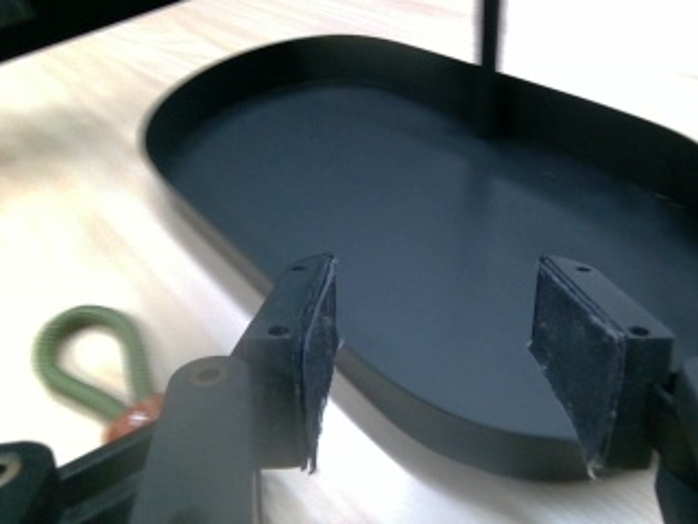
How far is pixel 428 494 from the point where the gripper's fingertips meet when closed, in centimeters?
6.2

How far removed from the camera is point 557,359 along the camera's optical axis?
0.086 meters

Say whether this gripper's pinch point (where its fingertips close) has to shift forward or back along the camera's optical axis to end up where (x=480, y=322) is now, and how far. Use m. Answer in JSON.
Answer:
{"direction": "forward", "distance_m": 0.054}

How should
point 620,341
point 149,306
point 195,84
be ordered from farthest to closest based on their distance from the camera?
1. point 195,84
2. point 149,306
3. point 620,341

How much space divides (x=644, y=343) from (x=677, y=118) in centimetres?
23.6

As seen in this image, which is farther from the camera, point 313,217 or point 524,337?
point 313,217

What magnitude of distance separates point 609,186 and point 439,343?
112 millimetres

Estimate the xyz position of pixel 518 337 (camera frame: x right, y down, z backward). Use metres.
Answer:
(0.058, 0.026, -0.158)

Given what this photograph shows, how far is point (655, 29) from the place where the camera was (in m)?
0.312

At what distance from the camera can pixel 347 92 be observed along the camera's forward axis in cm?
29.9

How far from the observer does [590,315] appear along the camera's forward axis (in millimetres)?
73

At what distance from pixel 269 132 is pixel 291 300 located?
217 millimetres

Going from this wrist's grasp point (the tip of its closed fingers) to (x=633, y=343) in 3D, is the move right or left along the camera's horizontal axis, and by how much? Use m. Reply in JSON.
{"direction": "right", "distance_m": 0.021}

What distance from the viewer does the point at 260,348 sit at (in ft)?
0.231

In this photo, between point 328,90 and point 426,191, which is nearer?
point 426,191

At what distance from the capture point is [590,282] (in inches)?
3.22

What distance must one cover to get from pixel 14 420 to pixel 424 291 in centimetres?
14.7

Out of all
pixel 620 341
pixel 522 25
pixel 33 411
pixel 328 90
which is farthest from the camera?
pixel 522 25

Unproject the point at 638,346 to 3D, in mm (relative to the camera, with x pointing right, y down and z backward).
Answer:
(42, 12, -64)

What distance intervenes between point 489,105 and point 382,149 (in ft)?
0.191

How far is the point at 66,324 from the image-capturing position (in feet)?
0.629

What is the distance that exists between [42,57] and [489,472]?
1.537 ft

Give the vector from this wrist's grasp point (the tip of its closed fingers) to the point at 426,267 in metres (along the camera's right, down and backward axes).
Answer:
(0.011, -0.004, -0.076)

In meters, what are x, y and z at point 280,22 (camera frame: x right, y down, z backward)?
(-0.058, -0.205, -0.411)

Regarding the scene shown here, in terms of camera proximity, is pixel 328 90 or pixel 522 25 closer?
pixel 328 90

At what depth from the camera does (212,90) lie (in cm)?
29.2

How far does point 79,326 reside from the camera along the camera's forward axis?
19.5 cm
